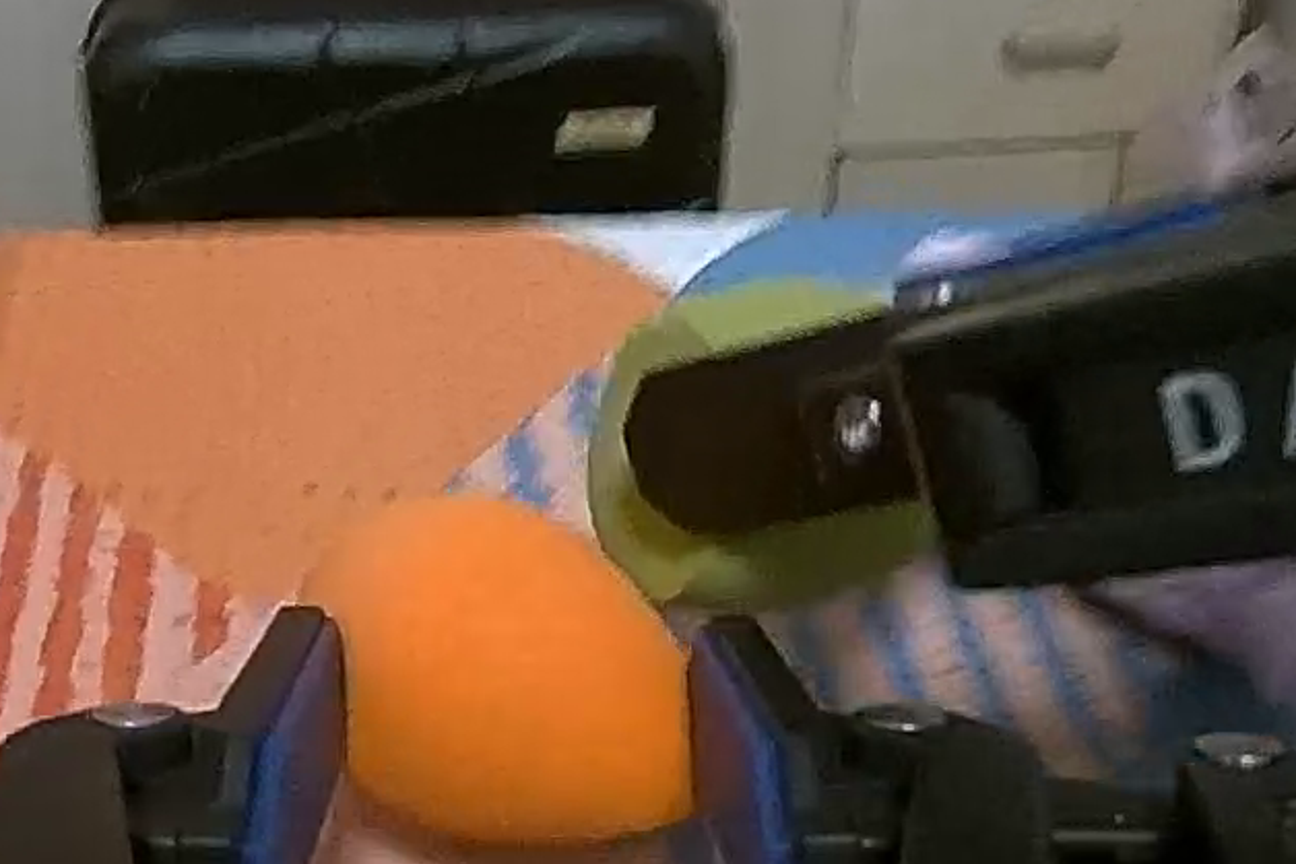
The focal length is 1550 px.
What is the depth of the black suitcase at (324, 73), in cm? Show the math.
True size ≈ 34.7 cm
Endpoints: (83, 82), (729, 60)
Size in pixels = √((729 - 83)² + (82 - 60)²) = 646 px
Distance = focal length × true size / size in pixels = 1550 × 34.7 / 646 = 83.3 cm
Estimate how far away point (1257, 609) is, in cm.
19.8
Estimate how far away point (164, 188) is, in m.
0.817
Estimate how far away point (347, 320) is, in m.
0.302
